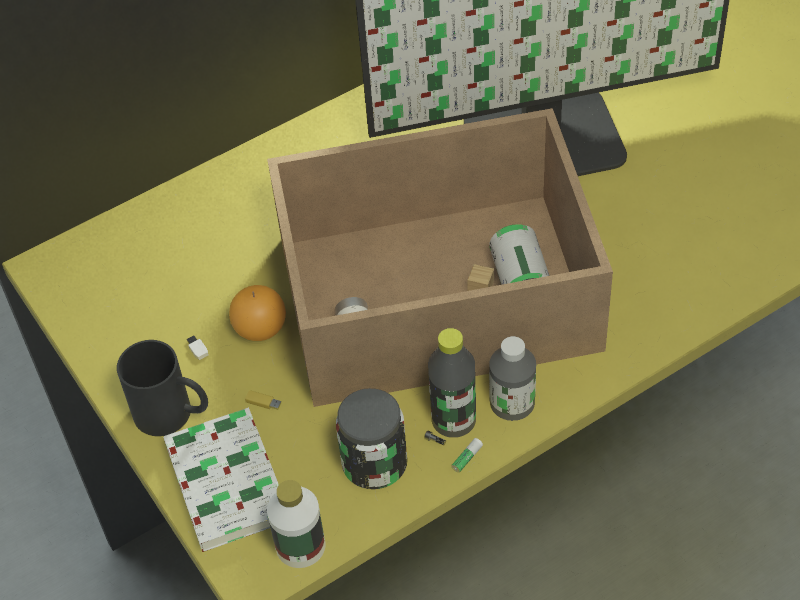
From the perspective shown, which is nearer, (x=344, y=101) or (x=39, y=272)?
(x=39, y=272)

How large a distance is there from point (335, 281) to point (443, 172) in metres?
0.217

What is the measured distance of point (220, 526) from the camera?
1870 mm

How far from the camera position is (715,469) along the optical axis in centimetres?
288.9

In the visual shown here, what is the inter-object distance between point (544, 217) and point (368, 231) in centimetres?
25.6

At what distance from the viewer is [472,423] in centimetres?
195.5

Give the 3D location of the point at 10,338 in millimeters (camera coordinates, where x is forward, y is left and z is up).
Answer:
(3175, 822, -81)

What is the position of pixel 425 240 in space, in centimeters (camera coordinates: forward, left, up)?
(216.5, -3.7, 8.6)

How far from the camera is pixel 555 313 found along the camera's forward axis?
76.49 inches

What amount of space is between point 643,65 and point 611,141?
0.418ft

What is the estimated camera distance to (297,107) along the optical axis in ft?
7.628

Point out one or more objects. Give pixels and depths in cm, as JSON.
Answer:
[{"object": "bottle", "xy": [452, 386], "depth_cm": 186.7}]

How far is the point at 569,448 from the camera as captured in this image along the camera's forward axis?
2.935 metres

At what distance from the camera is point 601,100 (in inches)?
91.04

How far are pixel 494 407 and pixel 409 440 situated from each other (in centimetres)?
11.9

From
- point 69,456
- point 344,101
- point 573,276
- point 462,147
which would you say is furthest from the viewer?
point 69,456

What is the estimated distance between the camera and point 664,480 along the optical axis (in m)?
2.880

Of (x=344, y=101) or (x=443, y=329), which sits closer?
(x=443, y=329)
